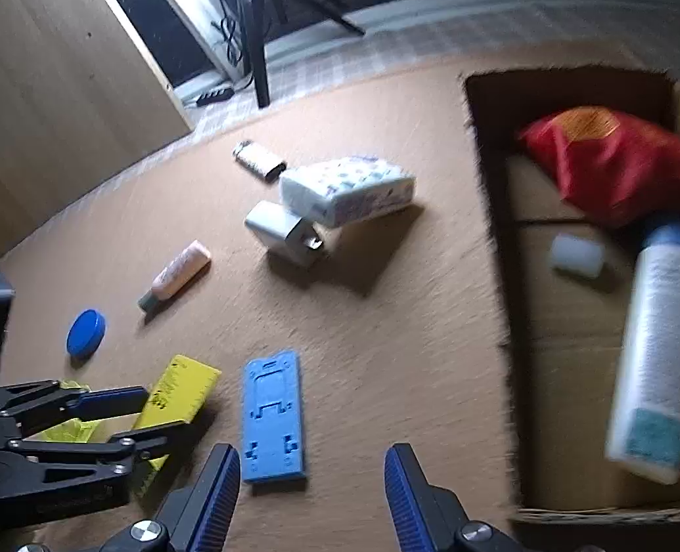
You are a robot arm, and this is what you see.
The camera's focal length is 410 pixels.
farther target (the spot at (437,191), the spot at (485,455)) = The spot at (437,191)
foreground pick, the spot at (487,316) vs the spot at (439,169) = The spot at (487,316)
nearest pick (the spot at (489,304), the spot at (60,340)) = The spot at (489,304)
